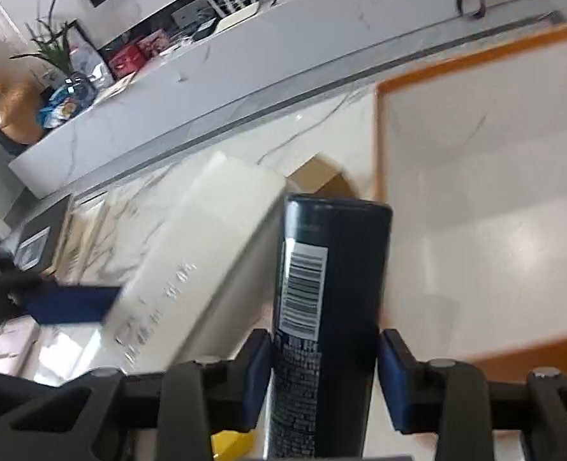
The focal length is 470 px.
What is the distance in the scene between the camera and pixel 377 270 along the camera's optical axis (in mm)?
114

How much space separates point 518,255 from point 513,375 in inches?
6.83

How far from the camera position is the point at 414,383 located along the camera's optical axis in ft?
0.299

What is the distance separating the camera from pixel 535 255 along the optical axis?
333 millimetres

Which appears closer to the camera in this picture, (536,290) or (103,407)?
(103,407)

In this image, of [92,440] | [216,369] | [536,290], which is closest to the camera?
[92,440]

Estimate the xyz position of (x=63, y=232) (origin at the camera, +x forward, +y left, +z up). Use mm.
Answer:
(747, 382, -3)

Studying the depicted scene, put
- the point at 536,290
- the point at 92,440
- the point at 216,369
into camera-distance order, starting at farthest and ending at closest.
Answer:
the point at 536,290 > the point at 216,369 > the point at 92,440

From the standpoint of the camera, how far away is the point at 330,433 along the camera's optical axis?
4.57 inches

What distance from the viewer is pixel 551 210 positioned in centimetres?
35.1

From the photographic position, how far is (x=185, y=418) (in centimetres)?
7.4

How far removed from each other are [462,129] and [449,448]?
1.357ft

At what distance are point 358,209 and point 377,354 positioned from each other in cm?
3.9

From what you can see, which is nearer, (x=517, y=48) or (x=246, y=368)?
(x=246, y=368)

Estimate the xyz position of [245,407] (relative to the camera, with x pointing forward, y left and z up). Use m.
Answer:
(0.091, 0.008, -0.036)

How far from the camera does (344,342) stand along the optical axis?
0.374 feet

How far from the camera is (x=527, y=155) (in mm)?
403

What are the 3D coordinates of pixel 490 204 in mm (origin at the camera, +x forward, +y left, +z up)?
(390, -185, 23)

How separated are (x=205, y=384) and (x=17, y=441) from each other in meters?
0.042

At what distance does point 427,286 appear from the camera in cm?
37.1

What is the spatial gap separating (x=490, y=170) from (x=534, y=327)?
0.584ft

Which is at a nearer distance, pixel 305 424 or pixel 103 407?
pixel 103 407

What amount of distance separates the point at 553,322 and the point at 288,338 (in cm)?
25.8
